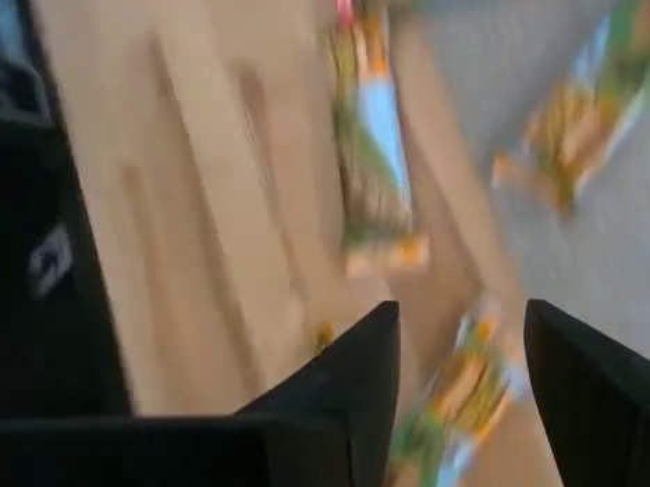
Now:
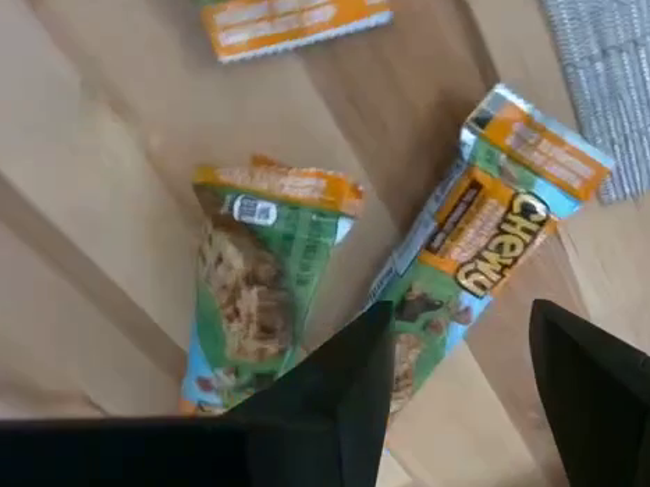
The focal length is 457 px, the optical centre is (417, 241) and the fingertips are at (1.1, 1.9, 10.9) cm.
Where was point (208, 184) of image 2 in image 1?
[325, 333]
